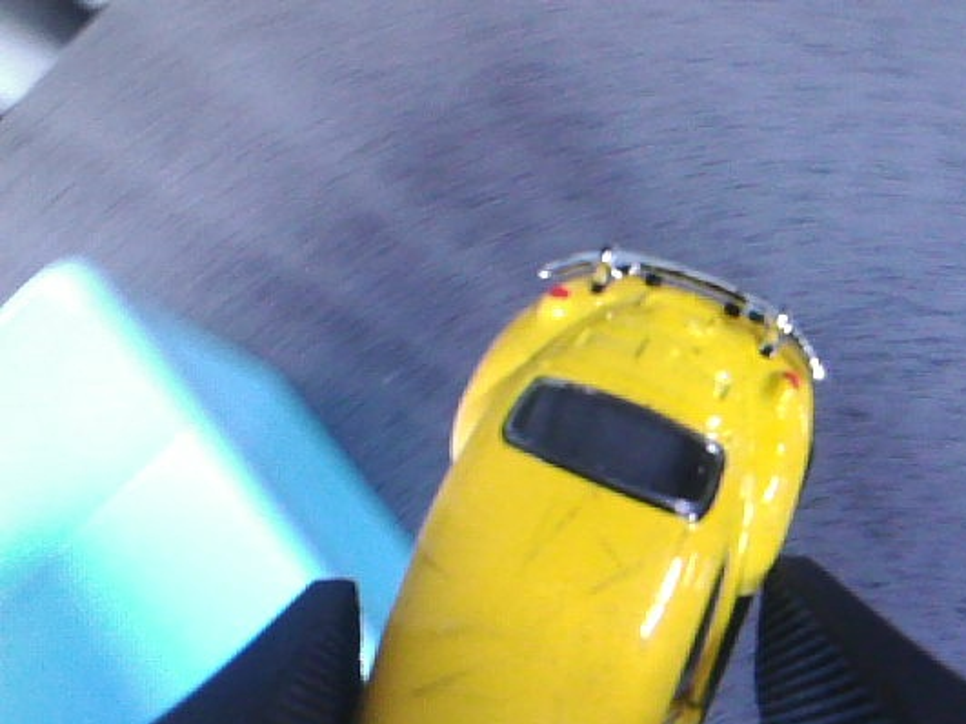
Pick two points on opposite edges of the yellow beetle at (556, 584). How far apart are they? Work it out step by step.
Physical size ≈ 3.8 cm
Endpoints: (419, 540), (731, 642)
Apparent size = √((731 − 419)² + (642 − 540)²) = 328 px
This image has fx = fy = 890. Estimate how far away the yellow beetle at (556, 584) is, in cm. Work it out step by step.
Depth = focal length × physical size / apparent size = 890 × 3.8 / 328 = 10.3 cm
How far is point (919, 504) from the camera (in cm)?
29.5
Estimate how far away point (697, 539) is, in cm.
10.0
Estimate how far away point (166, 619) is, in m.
0.347
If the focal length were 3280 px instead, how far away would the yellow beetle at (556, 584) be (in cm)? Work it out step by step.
Depth = focal length × physical size / apparent size = 3280 × 3.8 / 328 = 38.0 cm
